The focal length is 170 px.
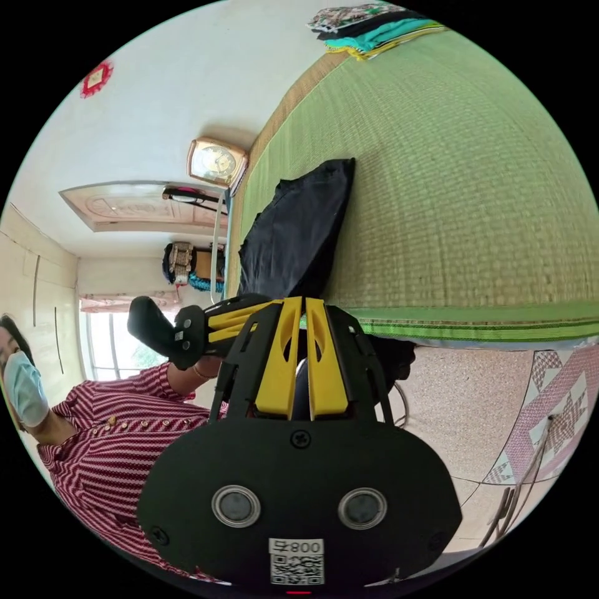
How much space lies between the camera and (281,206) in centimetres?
44.7

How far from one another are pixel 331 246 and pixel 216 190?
4.746 ft

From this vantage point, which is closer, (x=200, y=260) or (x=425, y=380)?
(x=425, y=380)

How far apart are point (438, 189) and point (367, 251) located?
0.133 metres

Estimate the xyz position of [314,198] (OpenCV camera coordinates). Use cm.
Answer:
(2.7, -21.4, 31.5)

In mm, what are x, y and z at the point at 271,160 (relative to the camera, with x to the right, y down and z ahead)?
(-124, -587, 567)

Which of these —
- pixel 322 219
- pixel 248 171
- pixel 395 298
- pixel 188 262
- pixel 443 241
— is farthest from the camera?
pixel 188 262

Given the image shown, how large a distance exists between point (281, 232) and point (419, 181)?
356 mm

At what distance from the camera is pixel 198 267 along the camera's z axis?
7.641ft

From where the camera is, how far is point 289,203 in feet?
1.343

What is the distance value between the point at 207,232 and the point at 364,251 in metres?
2.475

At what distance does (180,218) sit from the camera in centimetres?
165.5

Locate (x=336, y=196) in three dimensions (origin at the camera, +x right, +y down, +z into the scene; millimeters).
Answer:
(60, -187, 266)

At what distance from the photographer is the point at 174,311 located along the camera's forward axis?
2.634 metres

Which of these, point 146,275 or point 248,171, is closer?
point 248,171

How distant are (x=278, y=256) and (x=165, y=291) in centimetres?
318.7

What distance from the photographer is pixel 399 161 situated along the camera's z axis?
0.178 metres

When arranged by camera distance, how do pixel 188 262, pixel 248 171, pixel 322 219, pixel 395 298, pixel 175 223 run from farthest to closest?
1. pixel 188 262
2. pixel 175 223
3. pixel 248 171
4. pixel 322 219
5. pixel 395 298

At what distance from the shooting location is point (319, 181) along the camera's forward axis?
0.298m

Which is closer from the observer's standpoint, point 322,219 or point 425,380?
point 322,219

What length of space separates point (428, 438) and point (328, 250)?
0.964 m

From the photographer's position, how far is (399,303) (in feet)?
0.645

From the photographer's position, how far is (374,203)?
0.222 m
